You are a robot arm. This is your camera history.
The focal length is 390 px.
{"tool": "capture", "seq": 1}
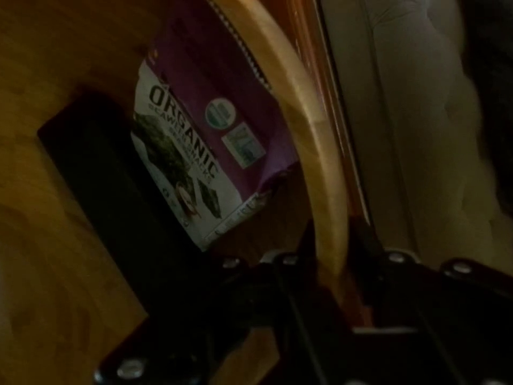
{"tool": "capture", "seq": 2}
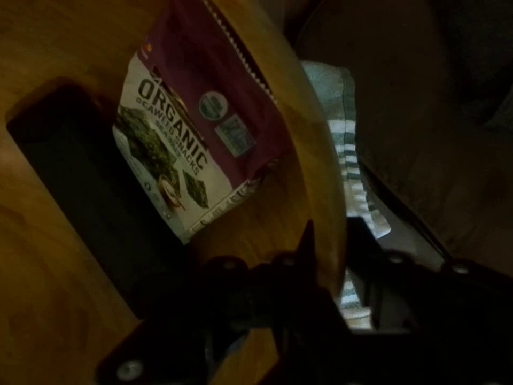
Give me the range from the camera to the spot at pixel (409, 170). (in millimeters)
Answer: 526 mm
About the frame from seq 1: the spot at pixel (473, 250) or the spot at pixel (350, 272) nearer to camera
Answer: the spot at pixel (350, 272)
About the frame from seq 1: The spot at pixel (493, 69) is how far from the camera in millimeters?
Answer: 710 mm
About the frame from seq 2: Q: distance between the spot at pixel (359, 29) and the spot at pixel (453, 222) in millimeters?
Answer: 287 mm
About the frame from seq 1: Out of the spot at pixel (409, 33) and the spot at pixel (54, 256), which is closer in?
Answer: the spot at pixel (54, 256)
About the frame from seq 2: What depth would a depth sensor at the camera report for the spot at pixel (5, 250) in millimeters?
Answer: 246 mm
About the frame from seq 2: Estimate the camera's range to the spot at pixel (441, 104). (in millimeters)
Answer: 479 mm
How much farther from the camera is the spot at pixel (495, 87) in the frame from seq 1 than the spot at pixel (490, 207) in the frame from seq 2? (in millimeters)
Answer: 210 mm
